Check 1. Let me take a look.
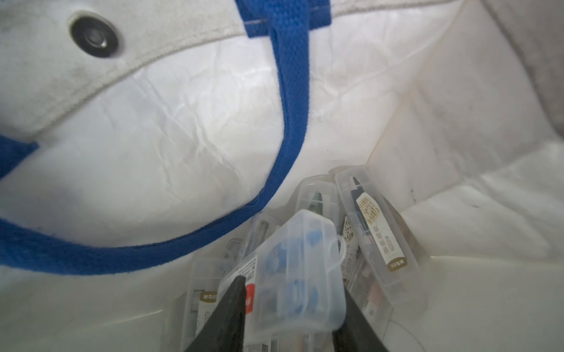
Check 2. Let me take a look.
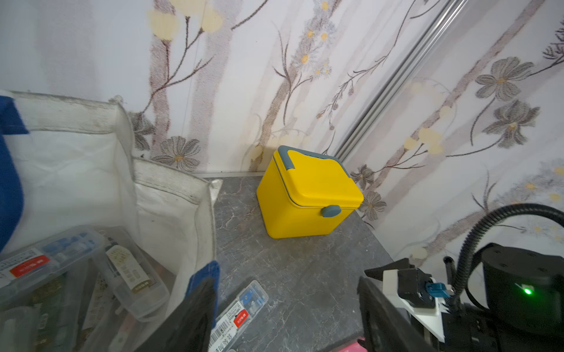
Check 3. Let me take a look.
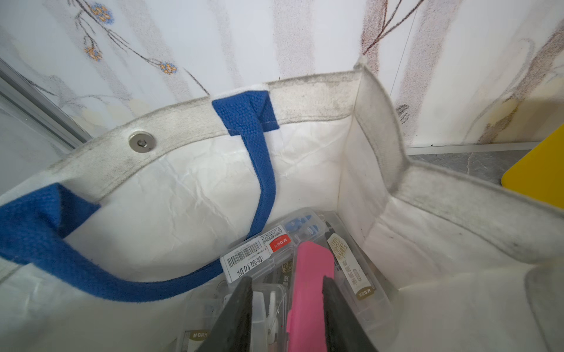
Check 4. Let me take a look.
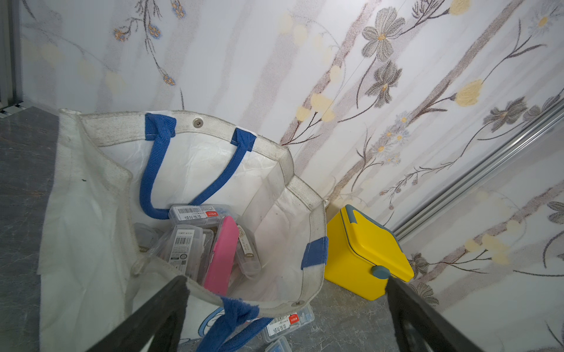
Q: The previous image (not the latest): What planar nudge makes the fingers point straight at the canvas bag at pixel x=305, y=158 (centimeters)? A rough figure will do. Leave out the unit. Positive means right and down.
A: [+2, -2]
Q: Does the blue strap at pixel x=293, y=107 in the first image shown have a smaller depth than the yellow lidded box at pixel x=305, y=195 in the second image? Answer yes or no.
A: yes
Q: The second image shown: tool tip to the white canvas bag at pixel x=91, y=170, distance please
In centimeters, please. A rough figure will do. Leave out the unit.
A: 23
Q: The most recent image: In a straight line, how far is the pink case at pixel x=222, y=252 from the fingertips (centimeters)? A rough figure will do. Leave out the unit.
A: 25
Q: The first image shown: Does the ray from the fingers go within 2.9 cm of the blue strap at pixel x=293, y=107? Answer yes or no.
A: no
